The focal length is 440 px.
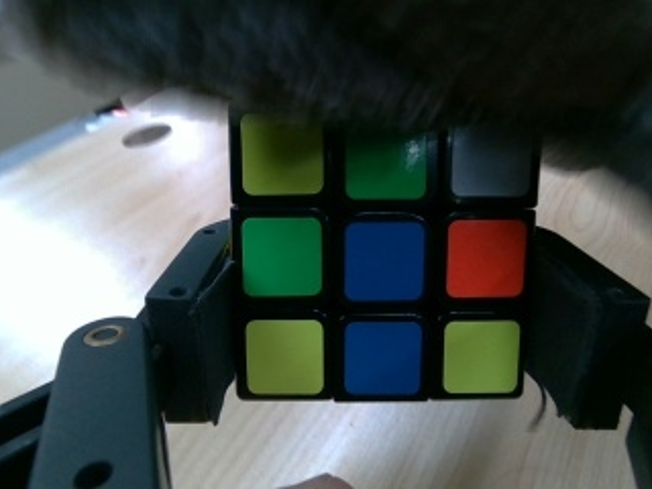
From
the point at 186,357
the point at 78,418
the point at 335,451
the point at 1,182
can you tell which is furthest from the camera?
the point at 1,182

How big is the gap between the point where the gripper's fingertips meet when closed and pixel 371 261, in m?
0.026

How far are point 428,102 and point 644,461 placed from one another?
0.066m

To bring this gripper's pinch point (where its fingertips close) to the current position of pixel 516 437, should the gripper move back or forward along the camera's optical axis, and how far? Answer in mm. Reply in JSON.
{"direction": "forward", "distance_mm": 47}

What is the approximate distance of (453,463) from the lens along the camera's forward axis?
0.510 feet

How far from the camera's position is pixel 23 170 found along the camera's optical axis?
1.365 feet

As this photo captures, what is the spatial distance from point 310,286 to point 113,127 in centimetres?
46.1

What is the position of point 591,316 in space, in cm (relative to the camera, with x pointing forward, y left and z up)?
(6.9, -4.2, -1.1)

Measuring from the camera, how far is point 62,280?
0.272 m

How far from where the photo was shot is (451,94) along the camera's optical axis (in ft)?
0.258

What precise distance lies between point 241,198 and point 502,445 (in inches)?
5.29

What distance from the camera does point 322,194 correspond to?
3.37 inches

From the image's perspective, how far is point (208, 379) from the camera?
0.252 ft

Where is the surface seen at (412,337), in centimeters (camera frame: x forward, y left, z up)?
(8.8, -1.7, -1.8)

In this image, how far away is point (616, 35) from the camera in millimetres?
63

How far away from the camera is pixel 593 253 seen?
0.740 ft

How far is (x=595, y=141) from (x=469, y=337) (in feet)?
0.139

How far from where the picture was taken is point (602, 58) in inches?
2.57

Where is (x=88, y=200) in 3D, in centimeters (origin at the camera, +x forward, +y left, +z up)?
(34.7, 18.8, 3.5)

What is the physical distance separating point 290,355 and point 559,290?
0.052 meters

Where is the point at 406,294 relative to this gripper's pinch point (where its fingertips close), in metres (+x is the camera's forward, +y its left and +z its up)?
(-0.025, -0.005, -0.003)

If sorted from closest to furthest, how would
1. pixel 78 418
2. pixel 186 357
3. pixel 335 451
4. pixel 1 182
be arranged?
pixel 78 418 < pixel 186 357 < pixel 335 451 < pixel 1 182

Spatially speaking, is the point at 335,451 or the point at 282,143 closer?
the point at 282,143

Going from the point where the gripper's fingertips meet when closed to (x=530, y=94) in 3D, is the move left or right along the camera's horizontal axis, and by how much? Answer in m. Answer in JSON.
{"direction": "right", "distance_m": 0.023}

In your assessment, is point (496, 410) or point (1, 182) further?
point (1, 182)

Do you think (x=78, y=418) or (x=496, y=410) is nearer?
(x=78, y=418)
